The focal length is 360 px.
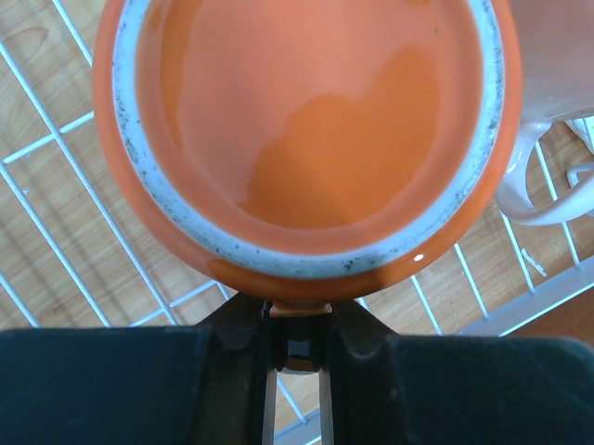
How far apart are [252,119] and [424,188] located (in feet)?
0.12

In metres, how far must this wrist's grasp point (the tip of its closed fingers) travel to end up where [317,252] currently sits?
0.08

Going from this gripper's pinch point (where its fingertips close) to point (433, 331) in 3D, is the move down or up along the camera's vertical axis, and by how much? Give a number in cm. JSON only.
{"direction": "down", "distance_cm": 4.9}

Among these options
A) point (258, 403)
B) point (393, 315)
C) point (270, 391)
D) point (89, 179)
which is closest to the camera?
point (258, 403)

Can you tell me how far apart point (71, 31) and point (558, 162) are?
27.6 centimetres

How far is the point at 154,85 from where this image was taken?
7.0 cm

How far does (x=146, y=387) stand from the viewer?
0.102 feet

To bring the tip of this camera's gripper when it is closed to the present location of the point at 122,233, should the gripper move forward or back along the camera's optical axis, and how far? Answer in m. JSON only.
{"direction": "forward", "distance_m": 0.046}

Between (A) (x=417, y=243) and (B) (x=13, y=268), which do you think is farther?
(B) (x=13, y=268)

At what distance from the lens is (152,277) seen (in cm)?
20.2

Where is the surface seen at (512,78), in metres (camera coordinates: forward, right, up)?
(0.067, 0.039, 0.028)

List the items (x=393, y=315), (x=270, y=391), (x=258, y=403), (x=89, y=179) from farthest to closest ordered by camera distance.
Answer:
(x=393, y=315) > (x=89, y=179) > (x=270, y=391) > (x=258, y=403)

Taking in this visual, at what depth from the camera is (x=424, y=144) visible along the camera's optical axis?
0.229 ft

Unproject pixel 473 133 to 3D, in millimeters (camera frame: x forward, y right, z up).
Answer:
(67, 32, 17)

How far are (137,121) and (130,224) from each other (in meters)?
0.14

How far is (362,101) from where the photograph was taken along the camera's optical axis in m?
0.07

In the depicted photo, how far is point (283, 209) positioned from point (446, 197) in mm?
31

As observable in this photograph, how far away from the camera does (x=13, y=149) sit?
182 mm

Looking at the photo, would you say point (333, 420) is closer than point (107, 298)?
Yes

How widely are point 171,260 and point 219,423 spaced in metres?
0.17

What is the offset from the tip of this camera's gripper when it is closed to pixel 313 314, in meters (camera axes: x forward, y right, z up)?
(-0.059, 0.003, -0.004)

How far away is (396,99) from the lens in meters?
0.07

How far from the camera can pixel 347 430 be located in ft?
0.21

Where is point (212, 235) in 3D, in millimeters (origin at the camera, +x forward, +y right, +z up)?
(68, -17, -2)

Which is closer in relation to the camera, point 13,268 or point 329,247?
point 329,247

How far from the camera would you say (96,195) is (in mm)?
190

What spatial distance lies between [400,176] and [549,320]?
0.22 m
